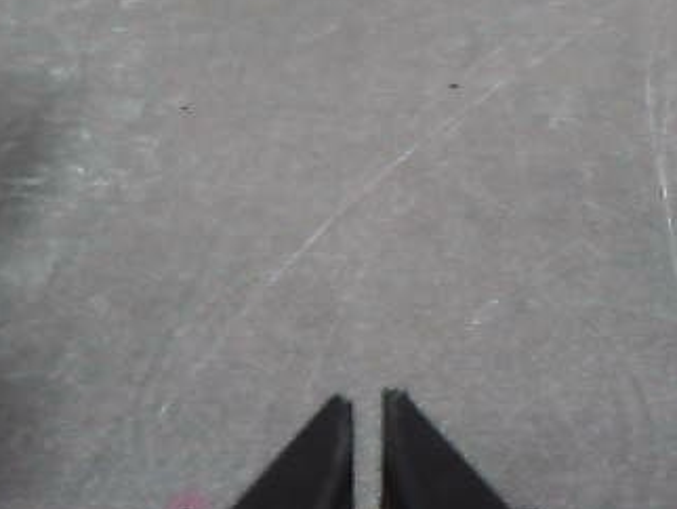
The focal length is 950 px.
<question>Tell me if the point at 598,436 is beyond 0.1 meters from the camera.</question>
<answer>Yes</answer>
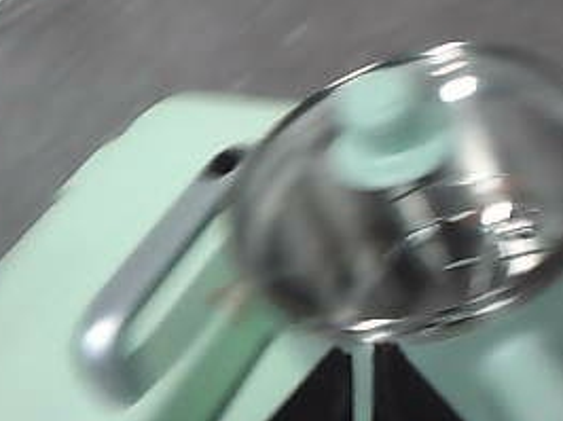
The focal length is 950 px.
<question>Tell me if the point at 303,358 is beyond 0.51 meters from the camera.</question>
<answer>No</answer>
